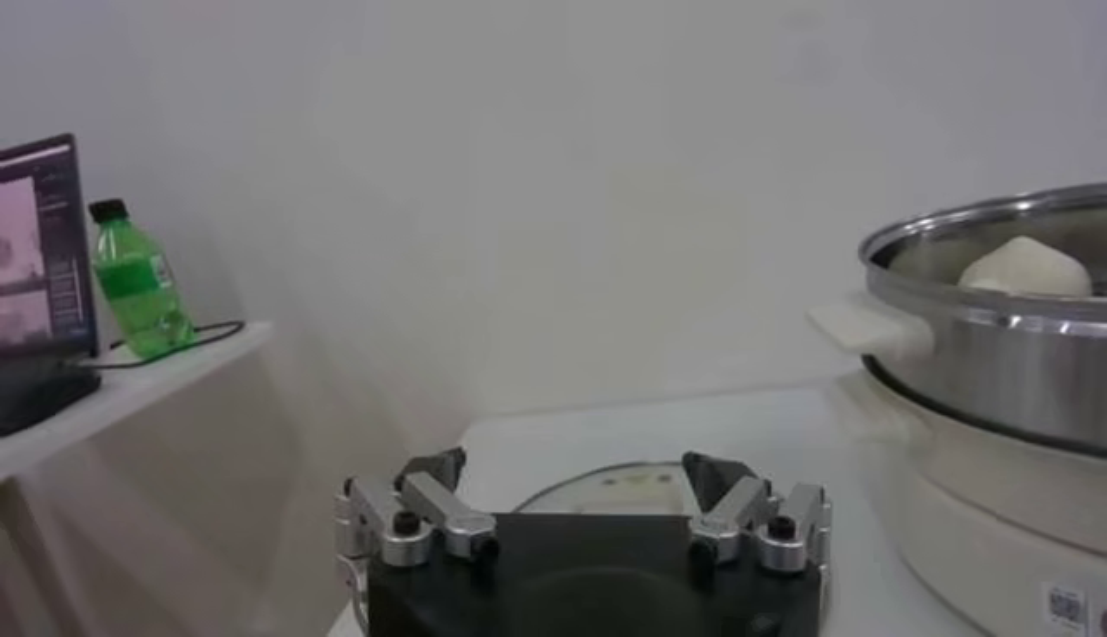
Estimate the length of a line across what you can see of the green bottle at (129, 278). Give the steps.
True size ≈ 6.9 cm
Edge pixels: (101, 290), (166, 263)
Size in the image = √((166 - 101)² + (290 - 263)²) = 70 px
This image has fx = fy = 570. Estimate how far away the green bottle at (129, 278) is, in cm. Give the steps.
Depth = focal length × true size / size in the image = 570 × 6.9 / 70 = 56.2 cm
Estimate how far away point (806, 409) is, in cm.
63.0
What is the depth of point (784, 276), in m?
0.653
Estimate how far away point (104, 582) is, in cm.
109.0
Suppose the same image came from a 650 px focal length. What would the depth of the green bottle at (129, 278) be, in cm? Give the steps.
Depth = focal length × true size / size in the image = 650 × 6.9 / 70 = 64.1 cm
